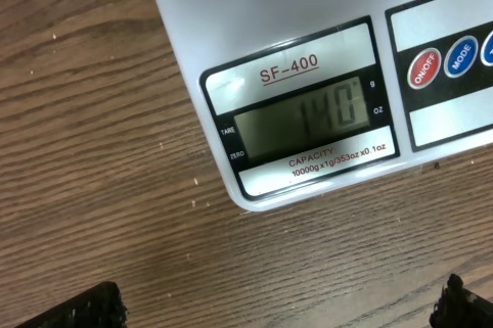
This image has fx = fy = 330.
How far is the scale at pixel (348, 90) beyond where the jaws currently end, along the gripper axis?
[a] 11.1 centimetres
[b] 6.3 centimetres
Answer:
[b]
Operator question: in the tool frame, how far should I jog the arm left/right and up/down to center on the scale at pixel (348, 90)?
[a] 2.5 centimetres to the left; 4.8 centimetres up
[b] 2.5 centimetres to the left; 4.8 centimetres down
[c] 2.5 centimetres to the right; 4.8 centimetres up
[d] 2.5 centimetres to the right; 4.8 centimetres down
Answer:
[c]
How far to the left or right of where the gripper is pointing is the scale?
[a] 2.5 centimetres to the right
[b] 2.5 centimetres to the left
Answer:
[a]
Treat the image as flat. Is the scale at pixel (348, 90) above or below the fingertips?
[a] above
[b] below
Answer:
[a]
